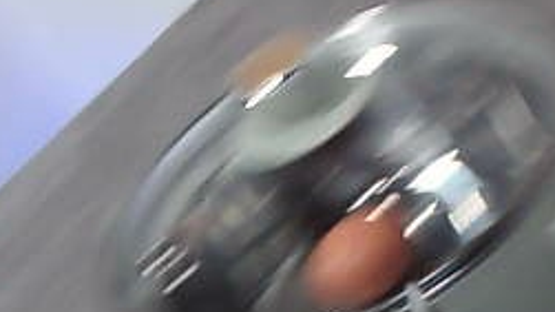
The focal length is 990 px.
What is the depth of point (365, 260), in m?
0.484
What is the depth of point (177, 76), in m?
0.965
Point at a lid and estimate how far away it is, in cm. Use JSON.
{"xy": [328, 213], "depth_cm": 54.8}
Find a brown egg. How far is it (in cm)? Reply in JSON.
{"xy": [359, 260], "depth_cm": 48.4}
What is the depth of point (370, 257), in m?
0.485
